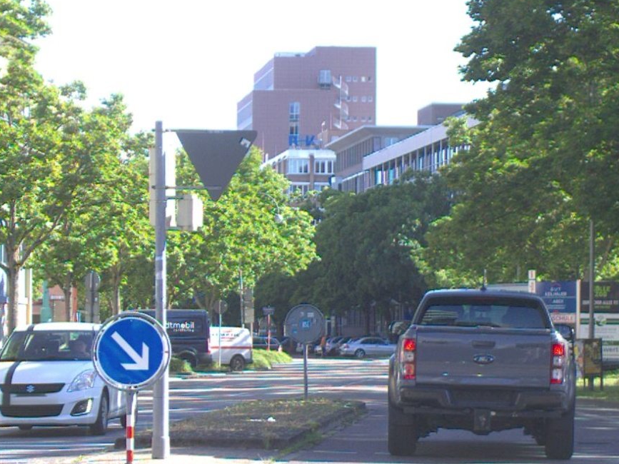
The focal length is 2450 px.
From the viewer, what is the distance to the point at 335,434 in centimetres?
3019

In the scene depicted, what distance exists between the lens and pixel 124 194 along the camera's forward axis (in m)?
74.9

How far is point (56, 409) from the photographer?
31.6m

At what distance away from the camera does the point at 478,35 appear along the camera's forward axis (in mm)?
52608

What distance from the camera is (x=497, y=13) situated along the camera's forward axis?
53.1m
